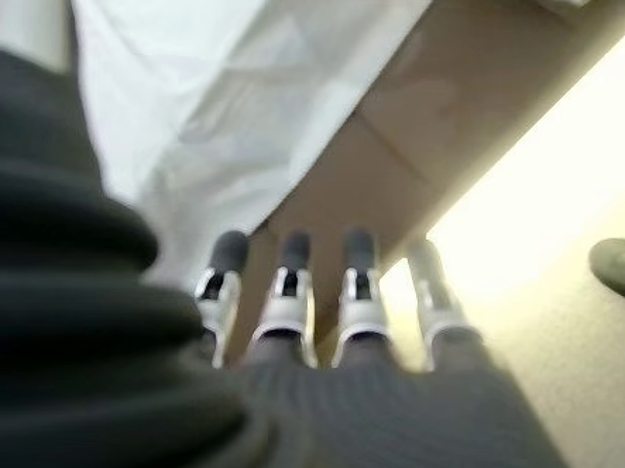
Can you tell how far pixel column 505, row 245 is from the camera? around 54.0 centimetres
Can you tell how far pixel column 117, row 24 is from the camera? around 52.8 centimetres
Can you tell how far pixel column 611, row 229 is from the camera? around 48.5 centimetres
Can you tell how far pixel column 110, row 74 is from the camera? around 52.8 centimetres
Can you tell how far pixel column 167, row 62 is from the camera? around 45.3 centimetres
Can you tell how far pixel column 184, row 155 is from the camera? around 48.1 centimetres
